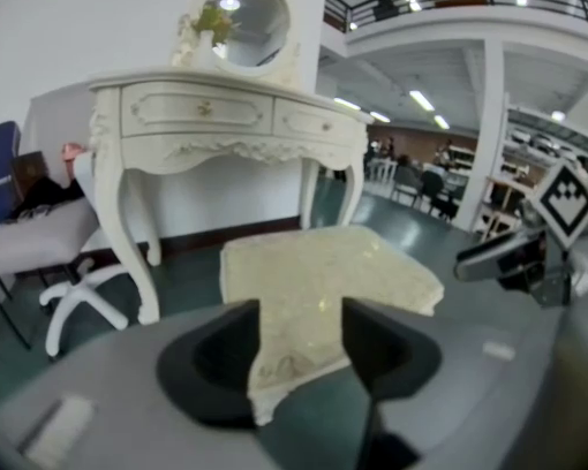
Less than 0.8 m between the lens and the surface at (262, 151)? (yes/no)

yes

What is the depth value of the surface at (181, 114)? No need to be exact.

The surface at (181, 114) sits about 0.3 m away.

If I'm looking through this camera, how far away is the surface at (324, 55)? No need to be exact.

Its depth is about 2.2 m.

